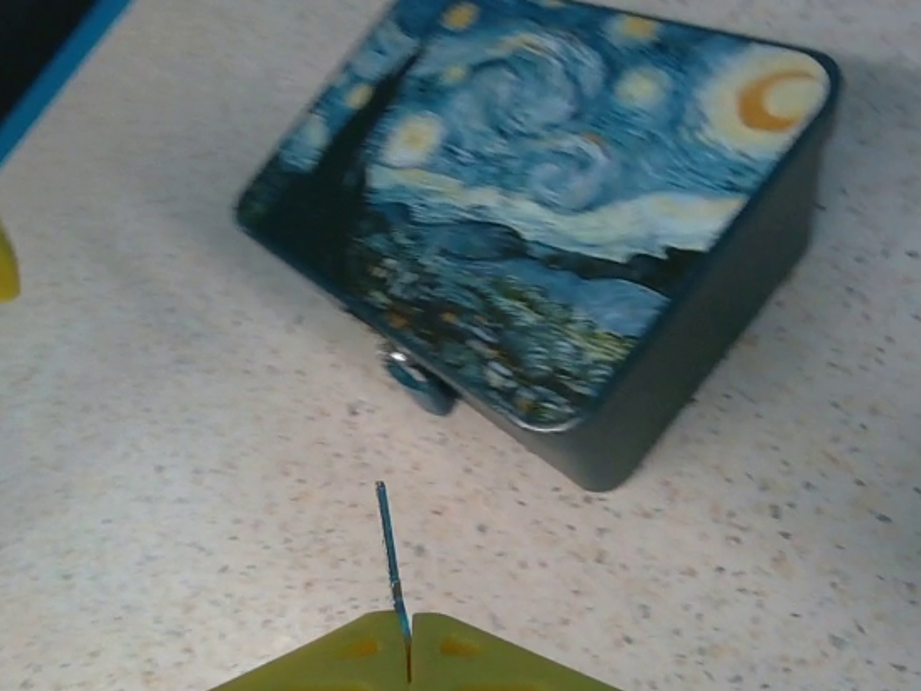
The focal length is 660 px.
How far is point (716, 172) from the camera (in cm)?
17.3
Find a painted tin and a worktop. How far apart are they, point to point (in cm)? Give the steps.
Painted tin: pixel (533, 201), depth ≈ 19.7 cm
Worktop: pixel (115, 484), depth ≈ 34.4 cm
Difference across the image ≈ 21.7 cm
Depth difference = 34.4 − 19.7 = 14.7 cm
Straight-line distance = √(difference across the image² + depth difference²) = √(21.7² + 14.7²) = 26.2 cm
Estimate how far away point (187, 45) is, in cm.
47.9
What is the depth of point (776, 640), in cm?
19.3
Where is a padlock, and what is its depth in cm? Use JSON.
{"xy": [417, 384], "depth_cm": 25.0}
